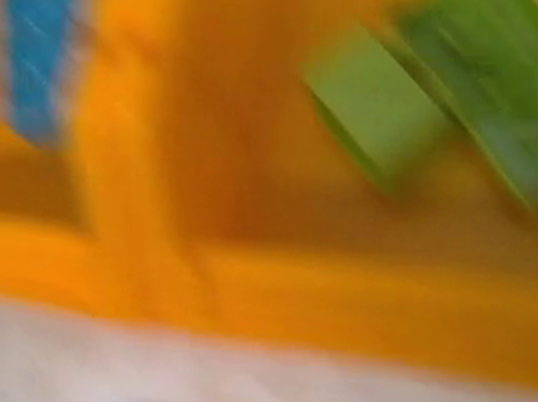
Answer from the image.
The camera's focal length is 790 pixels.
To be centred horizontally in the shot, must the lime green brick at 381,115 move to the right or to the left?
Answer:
Left
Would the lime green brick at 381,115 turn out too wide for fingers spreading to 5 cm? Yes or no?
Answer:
No
